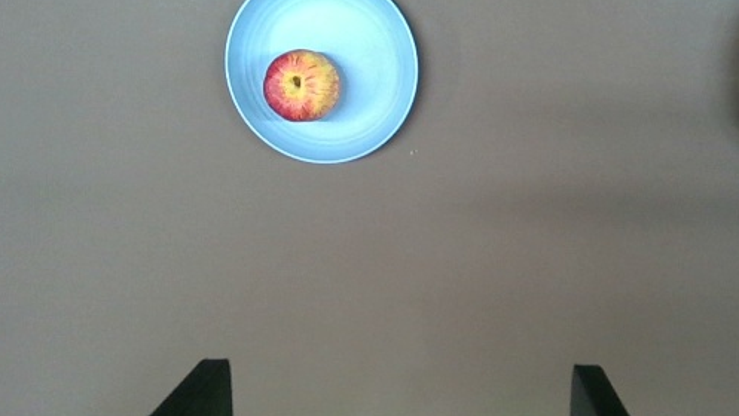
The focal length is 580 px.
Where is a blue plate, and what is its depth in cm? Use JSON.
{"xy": [326, 11], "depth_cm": 59.5}
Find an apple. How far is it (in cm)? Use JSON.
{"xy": [304, 83], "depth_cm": 55.6}
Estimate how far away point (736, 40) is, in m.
0.59
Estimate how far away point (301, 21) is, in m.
0.60
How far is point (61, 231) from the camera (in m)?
0.67
